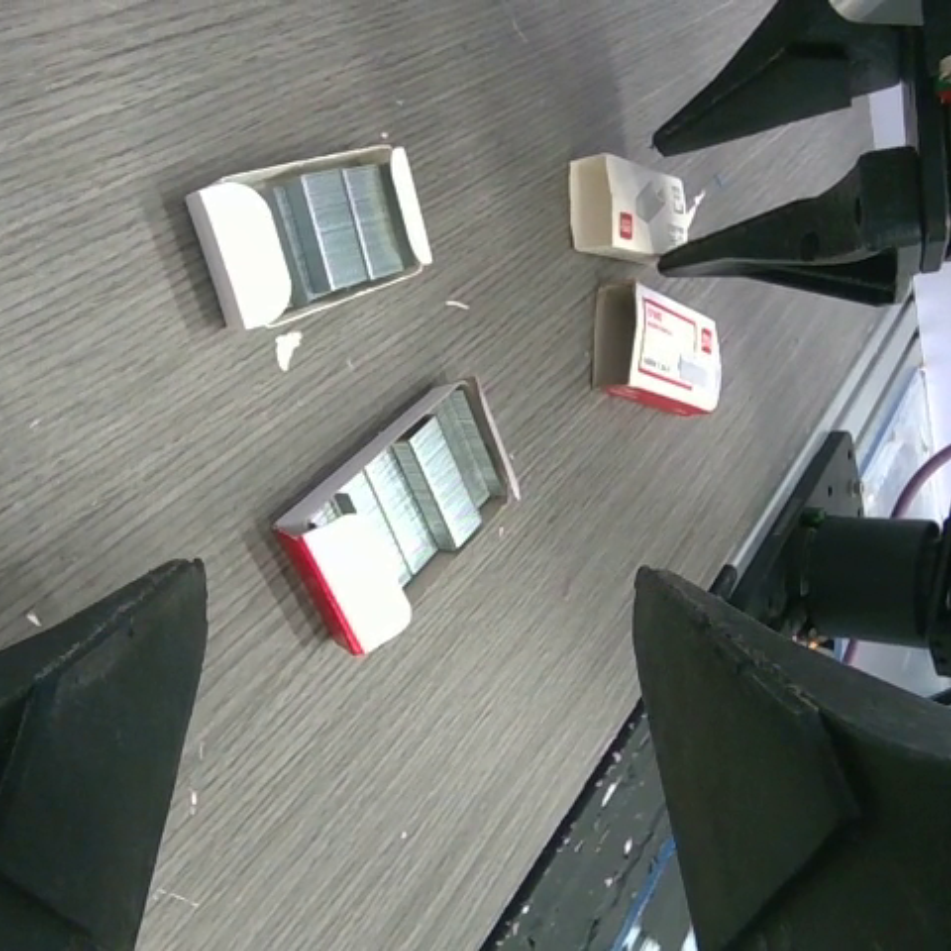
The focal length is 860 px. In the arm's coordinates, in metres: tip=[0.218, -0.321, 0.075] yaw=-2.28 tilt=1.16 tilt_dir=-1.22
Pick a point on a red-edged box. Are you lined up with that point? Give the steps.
Red-edged box: pixel (365, 565)
Spot straight below the gripper: (213, 571)
Offset right in the image ≈ 0.029 m
Offset up in the image ≈ 0.001 m
Image right, in the arm's axes = (cos(yaw), sin(yaw)) = (cos(-2.28), sin(-2.28)) = (-0.651, -0.759)
Image up, in the arm's axes = (-sin(yaw), cos(yaw)) = (0.759, -0.651)
Move = offset right * image right + offset up * image up = 0.029 * (-0.651, -0.759) + 0.001 * (0.759, -0.651) = (-0.018, -0.023) m
New position = tip + move = (0.218, -0.321) + (-0.018, -0.023) = (0.200, -0.344) m
Length of the move = sqrt((-0.018)^2 + (-0.023)^2) = 0.029 m
Lined up (within 0.02 m)? 0.029 >= 0.02, so no
